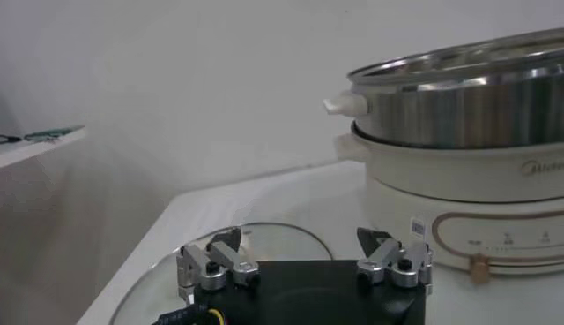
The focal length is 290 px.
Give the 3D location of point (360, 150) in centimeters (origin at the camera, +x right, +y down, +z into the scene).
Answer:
(9.4, -1.8, 35.8)

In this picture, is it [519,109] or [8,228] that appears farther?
[8,228]

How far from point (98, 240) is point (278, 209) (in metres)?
0.550

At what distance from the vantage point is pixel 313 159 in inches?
27.86

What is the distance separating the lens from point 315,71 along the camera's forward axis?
0.640 m

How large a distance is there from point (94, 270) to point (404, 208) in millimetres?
851

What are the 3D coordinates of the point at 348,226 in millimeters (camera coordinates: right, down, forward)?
(99, 95, 449)

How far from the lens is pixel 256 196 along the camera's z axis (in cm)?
61.8

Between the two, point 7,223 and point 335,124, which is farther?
point 7,223

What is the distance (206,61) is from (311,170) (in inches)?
13.36

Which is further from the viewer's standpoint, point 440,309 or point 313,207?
point 313,207

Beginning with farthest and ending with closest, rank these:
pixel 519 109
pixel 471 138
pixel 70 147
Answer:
pixel 70 147 > pixel 471 138 > pixel 519 109

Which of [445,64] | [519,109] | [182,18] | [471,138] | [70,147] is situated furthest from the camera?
[70,147]

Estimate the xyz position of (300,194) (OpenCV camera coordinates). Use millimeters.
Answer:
(31, 59, 586)

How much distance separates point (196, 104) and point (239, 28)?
19.0cm

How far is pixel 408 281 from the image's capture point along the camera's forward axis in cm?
14.9

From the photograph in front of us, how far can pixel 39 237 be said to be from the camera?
760 mm

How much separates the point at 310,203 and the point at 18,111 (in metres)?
0.692

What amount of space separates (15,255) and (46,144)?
52.5 cm

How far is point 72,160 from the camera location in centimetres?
69.4

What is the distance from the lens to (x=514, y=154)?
0.242 m

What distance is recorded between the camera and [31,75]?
0.629m

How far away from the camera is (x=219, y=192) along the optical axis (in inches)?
26.73
